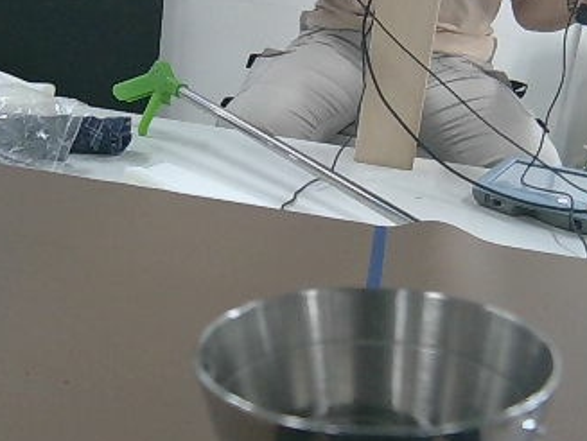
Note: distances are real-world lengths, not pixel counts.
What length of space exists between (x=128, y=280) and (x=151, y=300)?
33 millimetres

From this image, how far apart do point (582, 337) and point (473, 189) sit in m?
0.647

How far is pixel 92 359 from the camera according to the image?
444mm

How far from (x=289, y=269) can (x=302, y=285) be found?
0.028 metres

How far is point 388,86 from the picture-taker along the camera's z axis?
4.131 feet

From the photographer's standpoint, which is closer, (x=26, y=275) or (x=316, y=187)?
(x=26, y=275)

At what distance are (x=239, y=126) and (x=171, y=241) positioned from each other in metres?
0.552

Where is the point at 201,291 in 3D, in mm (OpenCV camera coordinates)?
(-59, 45, 539)

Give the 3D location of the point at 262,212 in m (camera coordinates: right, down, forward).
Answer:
(-0.026, -0.007, 0.704)

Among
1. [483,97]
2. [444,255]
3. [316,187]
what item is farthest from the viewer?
[483,97]

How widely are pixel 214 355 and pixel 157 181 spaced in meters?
0.772

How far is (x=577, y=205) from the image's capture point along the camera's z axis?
3.594 feet

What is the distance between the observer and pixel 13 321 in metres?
0.473

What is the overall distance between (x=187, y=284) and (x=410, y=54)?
78.8 cm

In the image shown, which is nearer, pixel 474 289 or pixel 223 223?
pixel 474 289

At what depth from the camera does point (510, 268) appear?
64.8cm

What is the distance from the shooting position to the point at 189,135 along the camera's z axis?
1331mm

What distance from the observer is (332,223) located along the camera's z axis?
0.699m

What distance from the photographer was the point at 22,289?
0.511 metres

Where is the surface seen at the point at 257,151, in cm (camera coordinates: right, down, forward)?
(-5.5, -10.7, 128.3)

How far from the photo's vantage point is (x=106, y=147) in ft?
3.811

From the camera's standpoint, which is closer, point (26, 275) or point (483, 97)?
point (26, 275)

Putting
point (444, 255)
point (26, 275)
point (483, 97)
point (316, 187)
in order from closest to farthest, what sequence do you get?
point (26, 275)
point (444, 255)
point (316, 187)
point (483, 97)
